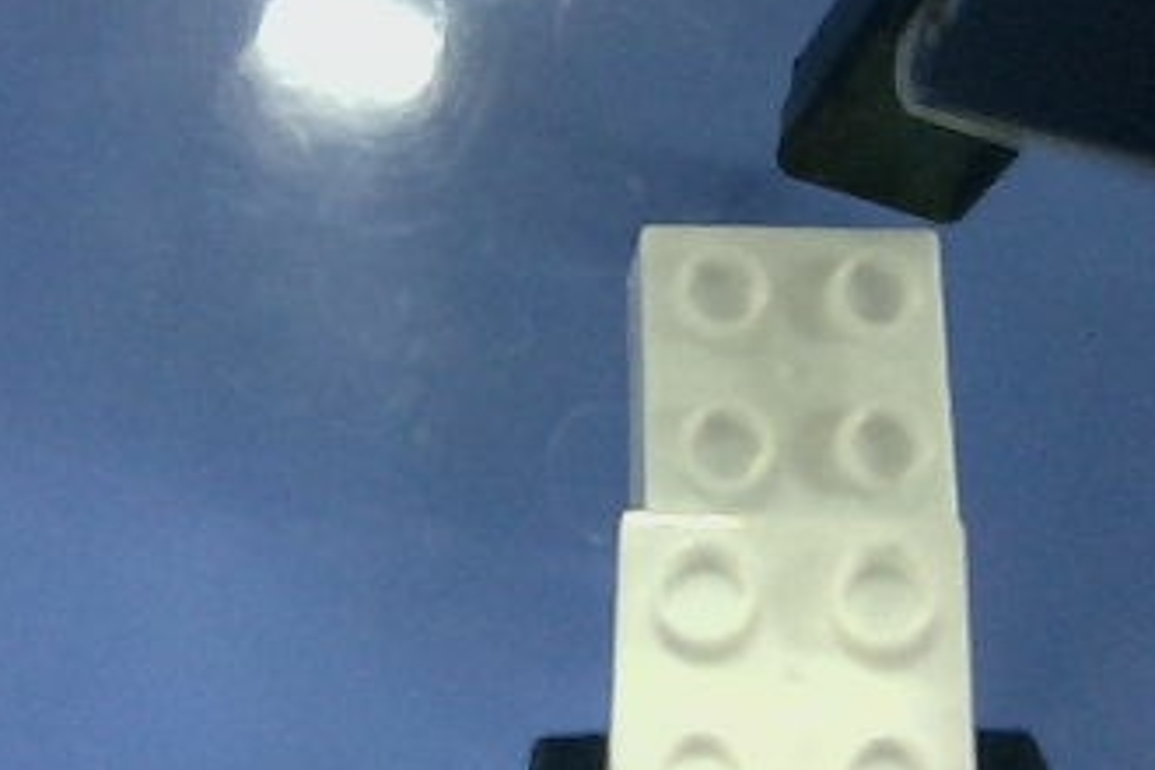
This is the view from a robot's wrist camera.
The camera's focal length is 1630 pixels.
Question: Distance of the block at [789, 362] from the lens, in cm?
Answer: 16.1 cm

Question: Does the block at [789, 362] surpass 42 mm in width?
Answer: No

